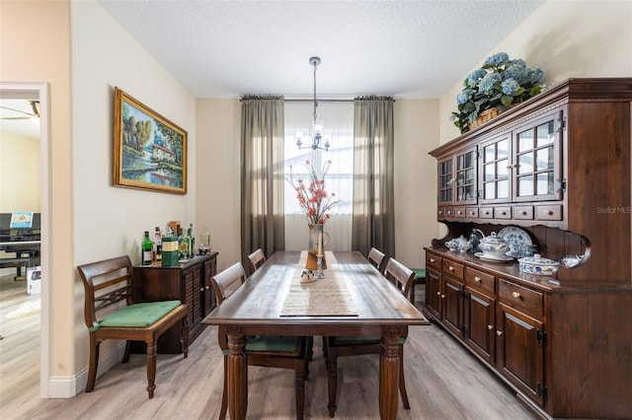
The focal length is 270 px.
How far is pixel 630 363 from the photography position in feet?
5.08

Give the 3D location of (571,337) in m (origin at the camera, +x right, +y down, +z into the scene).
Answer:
(1.47, 0.74, 1.56)

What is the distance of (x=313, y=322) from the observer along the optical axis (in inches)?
53.8

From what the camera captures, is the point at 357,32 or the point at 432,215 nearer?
the point at 357,32

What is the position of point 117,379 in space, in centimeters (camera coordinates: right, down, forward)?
(-158, 134, 214)

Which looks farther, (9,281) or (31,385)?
(9,281)

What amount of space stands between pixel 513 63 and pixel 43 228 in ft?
12.3

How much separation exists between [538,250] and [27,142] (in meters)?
8.51

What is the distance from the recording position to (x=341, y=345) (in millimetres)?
1767

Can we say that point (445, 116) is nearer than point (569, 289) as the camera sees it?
No

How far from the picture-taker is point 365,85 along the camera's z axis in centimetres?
354

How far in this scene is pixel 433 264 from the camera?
9.91 feet

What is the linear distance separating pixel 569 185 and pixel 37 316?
5.46m

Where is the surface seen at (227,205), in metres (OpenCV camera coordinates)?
(-1.30, -0.07, 3.97)

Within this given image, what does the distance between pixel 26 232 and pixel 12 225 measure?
21 cm

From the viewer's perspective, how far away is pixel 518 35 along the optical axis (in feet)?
8.14

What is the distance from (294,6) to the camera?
218cm

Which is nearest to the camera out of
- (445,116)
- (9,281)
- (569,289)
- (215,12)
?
(569,289)

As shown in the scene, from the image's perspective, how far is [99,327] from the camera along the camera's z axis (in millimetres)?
1987

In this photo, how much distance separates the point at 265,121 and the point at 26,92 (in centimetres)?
236

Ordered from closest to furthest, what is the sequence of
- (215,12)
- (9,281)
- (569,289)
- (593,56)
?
1. (569,289)
2. (593,56)
3. (215,12)
4. (9,281)

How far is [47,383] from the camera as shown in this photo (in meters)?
1.93

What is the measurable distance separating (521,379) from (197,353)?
2627mm
